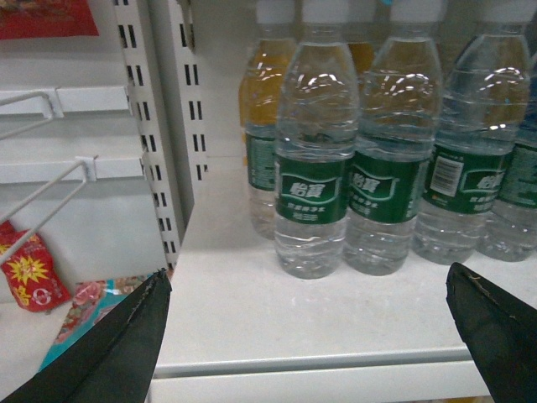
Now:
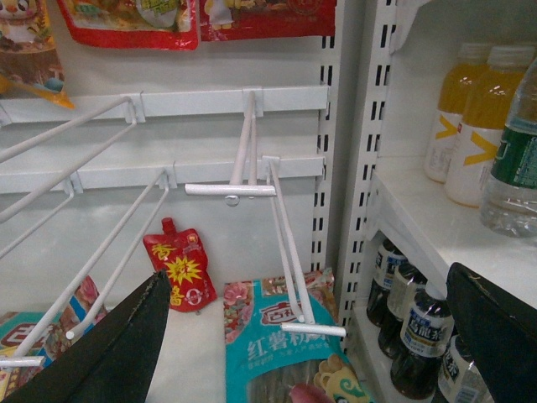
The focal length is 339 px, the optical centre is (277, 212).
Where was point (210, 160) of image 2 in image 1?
[26, 161]
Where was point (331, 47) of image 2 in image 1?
[134, 47]
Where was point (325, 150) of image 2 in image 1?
[153, 150]
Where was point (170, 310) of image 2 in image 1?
[21, 310]
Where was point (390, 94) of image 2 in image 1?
[204, 93]
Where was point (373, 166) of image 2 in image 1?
[205, 166]
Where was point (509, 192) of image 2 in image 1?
[253, 194]
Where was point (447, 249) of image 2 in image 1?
[192, 253]
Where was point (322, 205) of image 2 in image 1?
[165, 205]
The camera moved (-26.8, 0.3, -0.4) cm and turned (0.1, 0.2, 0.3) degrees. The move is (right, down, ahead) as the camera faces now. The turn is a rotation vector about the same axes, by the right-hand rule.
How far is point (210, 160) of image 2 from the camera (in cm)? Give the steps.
Same point in image 1: (26, 161)
Lens distortion: small
Without the rotation = (26, 161) rotated by (-0.1, -0.2, -0.3) degrees = (24, 163)
Disparity in x = 24 − 210 = -186 px
Pixels from centre = 24 − 277 = -253 px
Depth = (focal length × move right − pixels from centre × move ahead) / disparity = (339 × (-26.8) − (-253) × (-0.4)) / (-186) = (-9085.2 − 101.2) / (-186) = -9186.4 / (-186) = 49.4 cm
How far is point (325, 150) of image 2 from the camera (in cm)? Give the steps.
Same point in image 1: (153, 150)
Lens distortion: small
Without the rotation = (153, 150) rotated by (-0.1, -0.2, -0.3) degrees = (151, 151)
Disparity in x = 151 − 325 = -174 px
Pixels from centre = 151 − 277 = -126 px
Depth = (focal length × move right − pixels from centre × move ahead) / disparity = (339 × (-26.8) − (-126) × (-0.4)) / (-174) = (-9085.2 − 50.4) / (-174) = -9135.6 / (-174) = 52.5 cm
